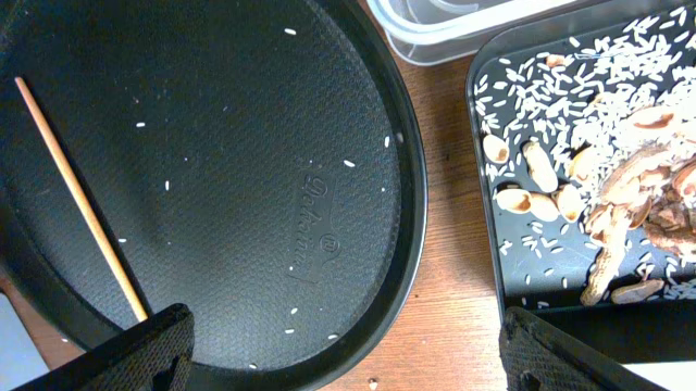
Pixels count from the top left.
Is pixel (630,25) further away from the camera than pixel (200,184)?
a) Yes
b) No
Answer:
b
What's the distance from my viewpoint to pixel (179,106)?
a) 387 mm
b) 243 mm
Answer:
b
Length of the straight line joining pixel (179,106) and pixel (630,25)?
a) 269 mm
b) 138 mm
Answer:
a
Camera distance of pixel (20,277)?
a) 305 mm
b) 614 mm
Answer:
a
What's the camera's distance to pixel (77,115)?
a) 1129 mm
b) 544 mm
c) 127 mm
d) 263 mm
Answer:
d
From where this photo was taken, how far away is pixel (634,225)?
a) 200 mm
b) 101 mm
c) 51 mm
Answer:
a
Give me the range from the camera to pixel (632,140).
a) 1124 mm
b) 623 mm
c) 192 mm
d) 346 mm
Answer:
c
